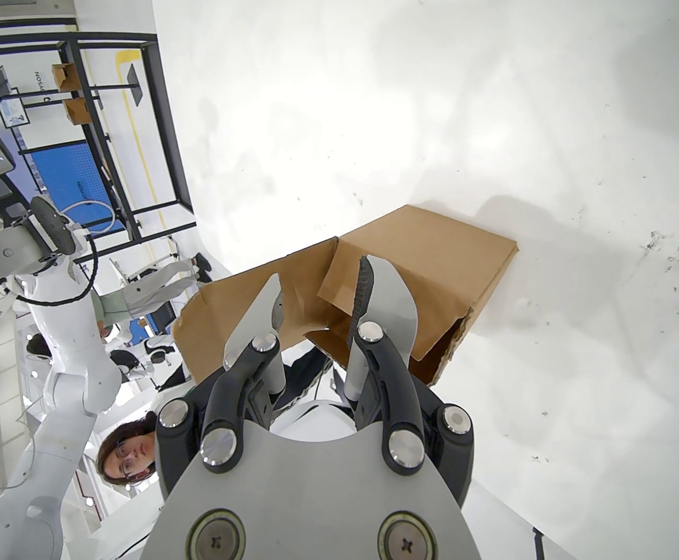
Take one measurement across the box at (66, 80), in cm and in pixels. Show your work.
Actual span ≈ 9.2 cm
Edges: (63, 63), (69, 91)
Apparent span = √((69 - 63)² + (91 - 63)²) = 29 px
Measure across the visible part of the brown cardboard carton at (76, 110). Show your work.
Actual span ≈ 9.1 cm
Edges: (72, 98), (81, 124)
Apparent span = √((81 - 72)² + (124 - 98)²) = 28 px
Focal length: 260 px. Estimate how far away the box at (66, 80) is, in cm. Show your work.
Distance = focal length × actual span / apparent span = 260 × 9.2 / 29 = 82.5 cm
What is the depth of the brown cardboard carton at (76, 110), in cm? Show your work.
Distance = focal length × actual span / apparent span = 260 × 9.1 / 28 = 84.5 cm
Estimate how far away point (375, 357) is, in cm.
7.8
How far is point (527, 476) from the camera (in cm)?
21.0
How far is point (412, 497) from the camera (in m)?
0.050
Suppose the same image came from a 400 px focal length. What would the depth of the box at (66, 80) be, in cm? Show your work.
Distance = focal length × actual span / apparent span = 400 × 9.2 / 29 = 126.9 cm
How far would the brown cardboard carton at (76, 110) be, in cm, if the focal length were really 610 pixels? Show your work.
Distance = focal length × actual span / apparent span = 610 × 9.1 / 28 = 198.2 cm
